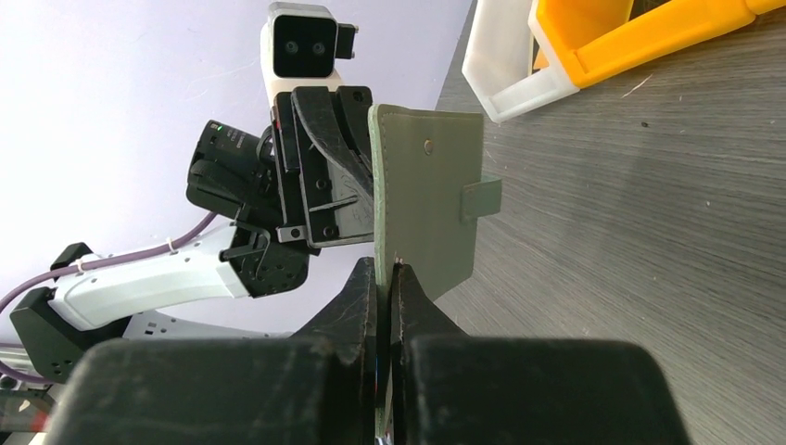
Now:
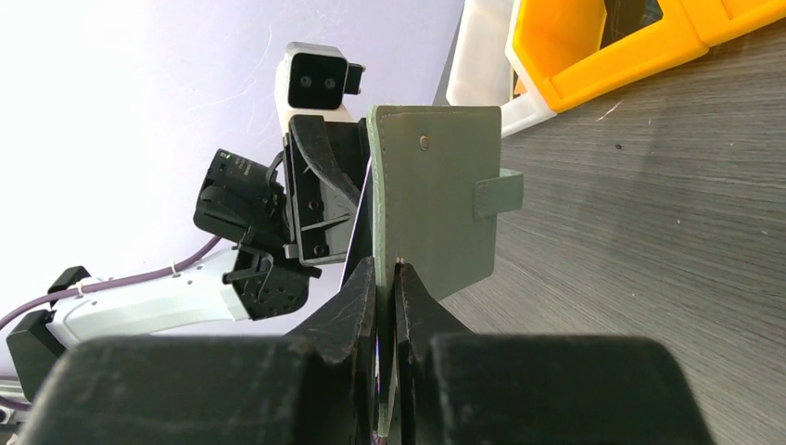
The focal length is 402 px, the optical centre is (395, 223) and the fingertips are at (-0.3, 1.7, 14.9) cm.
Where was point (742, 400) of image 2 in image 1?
[770, 388]
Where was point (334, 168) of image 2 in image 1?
[340, 145]
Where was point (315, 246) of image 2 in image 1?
[324, 227]
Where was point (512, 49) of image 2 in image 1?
[535, 19]
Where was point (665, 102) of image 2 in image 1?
[699, 77]
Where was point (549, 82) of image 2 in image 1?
[573, 55]
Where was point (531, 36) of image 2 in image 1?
[556, 5]
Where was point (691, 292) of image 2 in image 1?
[718, 277]
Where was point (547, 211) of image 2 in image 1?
[564, 192]
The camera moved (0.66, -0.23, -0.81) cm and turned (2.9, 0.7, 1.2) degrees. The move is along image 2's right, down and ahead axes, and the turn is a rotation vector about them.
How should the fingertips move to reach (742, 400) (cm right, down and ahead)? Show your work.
Same point in image 1: (770, 388)
Lens distortion: small
Corrected for the turn = (770, 388) rotated by (-2.9, -0.7, -1.2) degrees = (773, 402)
Parallax in x = 773 − 742 = 31 px
Pixels from centre = 773 − 395 = 378 px
Depth = (focal length × move right − pixels from centre × move ahead) / parallax = (402 × 0.66 − 378 × (-0.81)) / 31 = (265.32 − (-306.18)) / 31 = 571.5 / 31 = 18.4 cm
Right of the camera ≈ 16.1 cm
Down from the camera ≈ 8.2 cm
Offset = (right, down, depth) − fingertips = (16.1, 8.2, 18.4) − (-0.3, 1.7, 14.9) = (16.4, 6.5, 3.5) cm
Is that point where the fingertips would close? no
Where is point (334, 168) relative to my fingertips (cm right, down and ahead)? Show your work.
Same point in image 1: (340, 145)
Lens distortion: small
Corrected for the turn = (340, 145) rotated by (-2.9, -0.7, -1.2) degrees = (334, 167)
Parallax in y = 167 − 168 = -1 px, too small to triangulate
Depth by eye ≈ 24.8 cm
Right of the camera = (x − centre x) × depth / focal length = (334 − 395) × 24.8 / 402 = -3.8 cm
Down from the camera = (y − centre y) × depth / focal length = (168 − 223) × 24.8 / 402 = -3.4 cm
Offset = (right, down, depth) − fingertips = (-3.8, -3.4, 24.8) − (-0.3, 1.7, 14.9) = (-3.5, -5.1, 9.9) cm
Is that point where the fingertips would close? no
